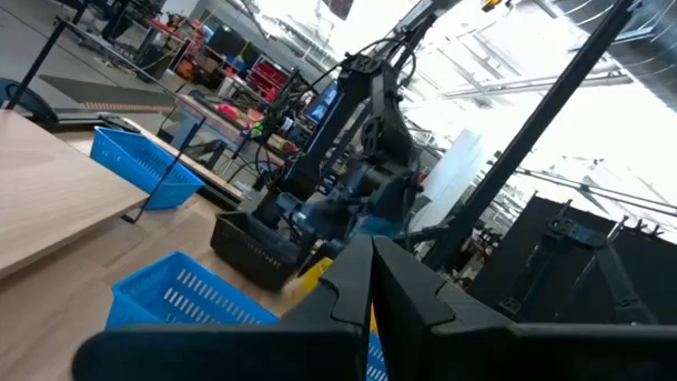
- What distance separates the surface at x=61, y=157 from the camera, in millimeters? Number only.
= 434
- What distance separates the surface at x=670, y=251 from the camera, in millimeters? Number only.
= 1788
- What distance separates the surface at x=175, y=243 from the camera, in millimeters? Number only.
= 518
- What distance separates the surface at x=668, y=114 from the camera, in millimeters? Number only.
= 2150
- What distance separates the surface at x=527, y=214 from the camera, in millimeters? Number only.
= 2935
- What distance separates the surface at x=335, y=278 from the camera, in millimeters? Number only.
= 75
